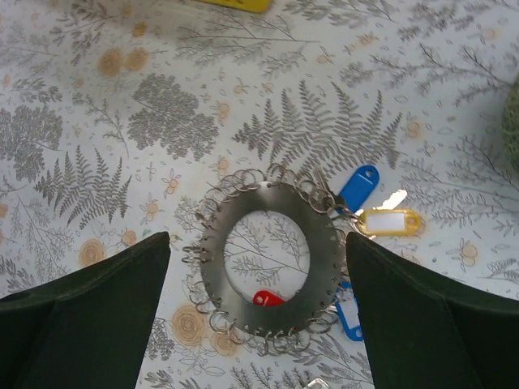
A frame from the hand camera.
(1) Which way should I push the yellow key at (375, 222) to get it farther from the red key at (265, 299): right or left, from the camera's view?
A) right B) left
Solution: A) right
(2) To have a horizontal scan of the image reach the red key at (265, 299) before the yellow key at (375, 222), should it begin at the right or left edge?
A) right B) left
Solution: B) left
(3) If you scatter-plot the objects' pixel coordinates on matplotlib's default y-up axes without inverting them, which of the red key at (265, 299) or the yellow key at (375, 222) is plotted higher?
A) the yellow key B) the red key
Solution: B) the red key
